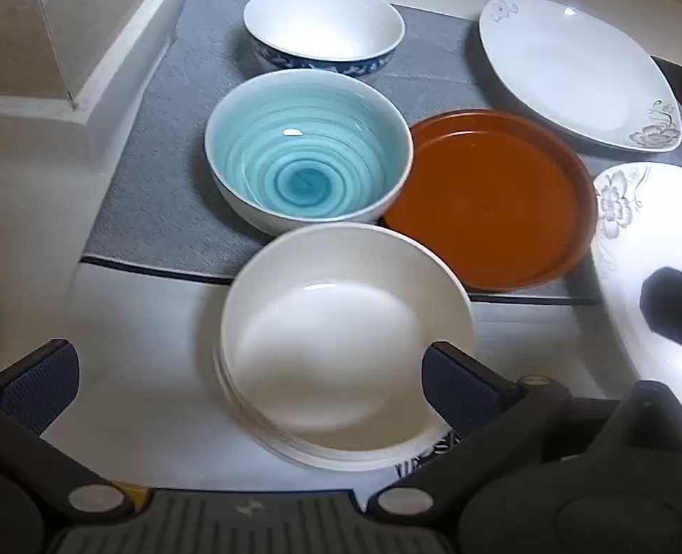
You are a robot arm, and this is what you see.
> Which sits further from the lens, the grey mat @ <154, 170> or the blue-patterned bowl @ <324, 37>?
The blue-patterned bowl.
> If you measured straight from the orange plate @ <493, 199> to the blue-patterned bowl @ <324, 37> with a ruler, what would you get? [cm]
Approx. 18.6 cm.
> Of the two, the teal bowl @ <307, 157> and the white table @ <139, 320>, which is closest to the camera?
The white table.
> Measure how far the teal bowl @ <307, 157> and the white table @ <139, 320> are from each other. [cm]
Approx. 15.3 cm.
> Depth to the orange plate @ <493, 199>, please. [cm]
Approx. 34.7 cm.
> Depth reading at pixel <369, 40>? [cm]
Approx. 38.4 cm.
